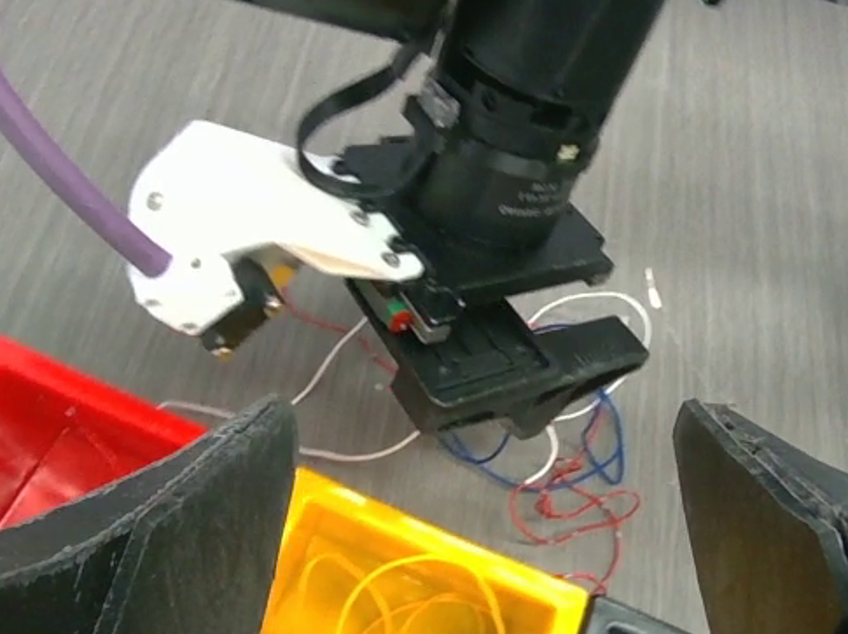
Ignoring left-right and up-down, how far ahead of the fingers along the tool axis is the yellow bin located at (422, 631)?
2.8 centimeters.
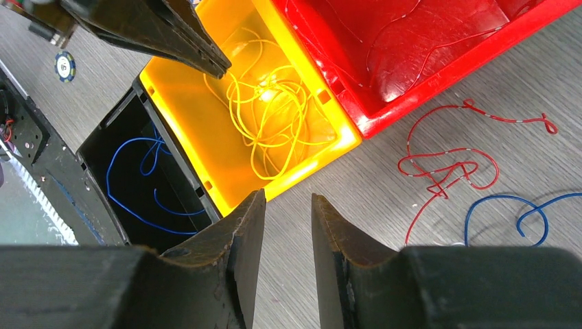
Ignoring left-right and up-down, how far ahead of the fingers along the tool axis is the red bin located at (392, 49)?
13.2 centimeters.
